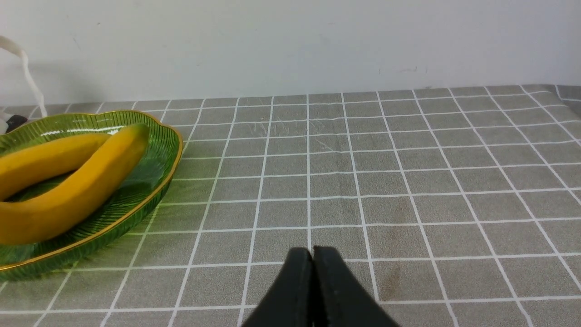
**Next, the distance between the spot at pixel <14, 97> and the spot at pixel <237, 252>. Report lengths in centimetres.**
It comes to 46.2 cm.

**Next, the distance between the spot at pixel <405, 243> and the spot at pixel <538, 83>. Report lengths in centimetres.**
It comes to 37.8 cm.

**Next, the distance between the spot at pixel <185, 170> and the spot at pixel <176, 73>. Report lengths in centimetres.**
It comes to 18.6 cm.

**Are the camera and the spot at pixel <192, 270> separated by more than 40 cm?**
no

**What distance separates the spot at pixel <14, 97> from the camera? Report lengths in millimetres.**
Maybe 583 mm.

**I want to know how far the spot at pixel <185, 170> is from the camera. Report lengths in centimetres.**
Somewhere near 43.8 cm.

